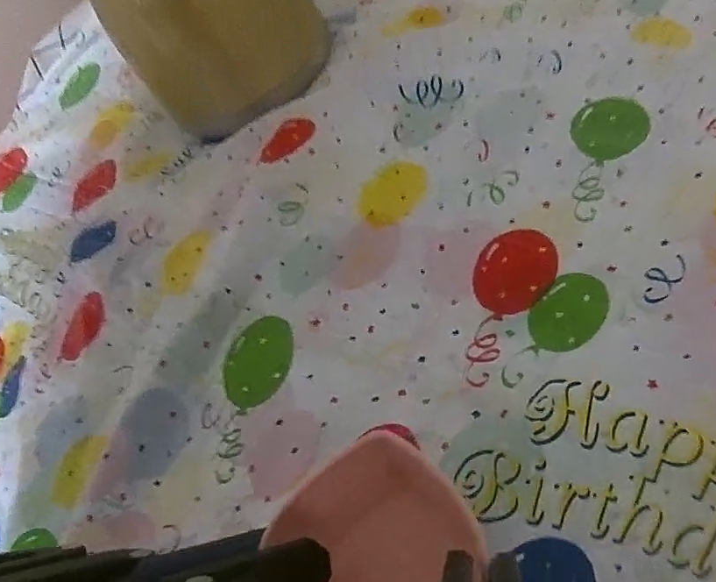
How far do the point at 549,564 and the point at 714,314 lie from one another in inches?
5.12

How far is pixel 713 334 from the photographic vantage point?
248 mm

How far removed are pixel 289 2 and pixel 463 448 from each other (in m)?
0.347

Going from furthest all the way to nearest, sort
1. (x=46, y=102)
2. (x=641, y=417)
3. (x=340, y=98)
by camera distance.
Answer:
(x=46, y=102) → (x=340, y=98) → (x=641, y=417)

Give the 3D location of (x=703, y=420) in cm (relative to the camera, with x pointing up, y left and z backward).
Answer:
(-4.9, -13.8, -23.2)

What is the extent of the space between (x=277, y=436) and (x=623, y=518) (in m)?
0.171

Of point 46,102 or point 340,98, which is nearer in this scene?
point 340,98

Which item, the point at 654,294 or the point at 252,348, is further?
the point at 252,348

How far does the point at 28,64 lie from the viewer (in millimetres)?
610

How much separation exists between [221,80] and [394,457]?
0.364 metres

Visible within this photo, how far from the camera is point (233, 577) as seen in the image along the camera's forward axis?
0.158m

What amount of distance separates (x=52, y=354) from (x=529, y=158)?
1.115 feet

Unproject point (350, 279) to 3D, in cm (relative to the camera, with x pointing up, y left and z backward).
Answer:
(0.6, 0.4, -35.1)

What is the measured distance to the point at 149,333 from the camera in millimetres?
393

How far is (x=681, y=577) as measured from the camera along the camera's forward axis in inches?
8.02

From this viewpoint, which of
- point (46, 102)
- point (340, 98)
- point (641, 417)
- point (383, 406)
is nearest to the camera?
point (641, 417)

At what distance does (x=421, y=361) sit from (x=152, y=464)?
163mm

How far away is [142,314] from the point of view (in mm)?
405

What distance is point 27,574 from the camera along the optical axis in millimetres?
154

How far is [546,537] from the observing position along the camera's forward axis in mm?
236

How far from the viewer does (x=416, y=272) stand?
33.4 cm

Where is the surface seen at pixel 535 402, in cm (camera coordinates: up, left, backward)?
(-4.7, -7.5, -26.8)
